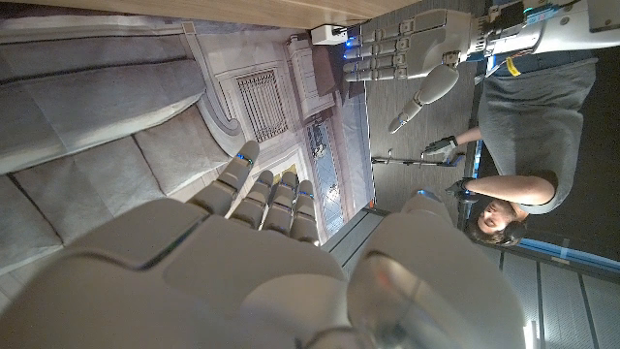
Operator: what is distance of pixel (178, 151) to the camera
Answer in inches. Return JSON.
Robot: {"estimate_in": 22.3}
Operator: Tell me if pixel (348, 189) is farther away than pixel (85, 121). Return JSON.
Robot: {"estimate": true}
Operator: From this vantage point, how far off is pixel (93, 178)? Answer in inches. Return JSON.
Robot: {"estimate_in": 17.4}
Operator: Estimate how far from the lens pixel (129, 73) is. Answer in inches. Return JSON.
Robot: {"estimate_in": 18.6}
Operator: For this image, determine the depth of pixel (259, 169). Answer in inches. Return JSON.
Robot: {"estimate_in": 29.4}
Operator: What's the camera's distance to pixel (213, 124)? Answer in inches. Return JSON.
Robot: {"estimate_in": 24.6}
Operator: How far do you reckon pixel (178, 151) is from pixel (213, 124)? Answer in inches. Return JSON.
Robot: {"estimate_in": 4.7}
